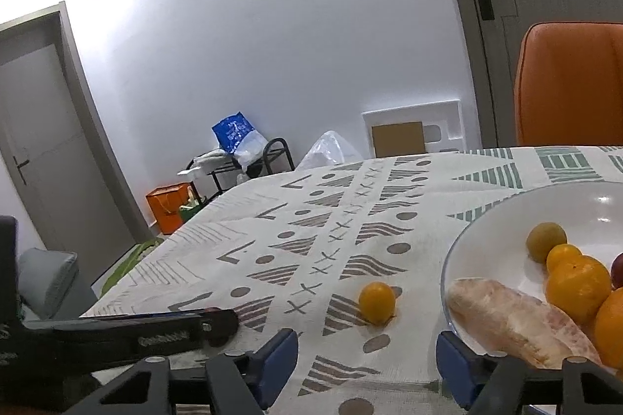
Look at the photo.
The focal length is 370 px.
Q: If the peeled segment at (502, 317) were shoved to the right across the picture, would it head toward the edge or the middle? Format: JSON
A: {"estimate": "the edge"}
Q: Does nudging the peeled segment toward the right edge of the picture mean closing in on the yellow-orange round fruit at (375, 300) sideways? Format: JSON
A: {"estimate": "no"}
Q: Which half of the photo, right or left, would you crop off to get rid of the part of the white plate at (608, 219)? Format: JSON
A: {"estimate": "right"}
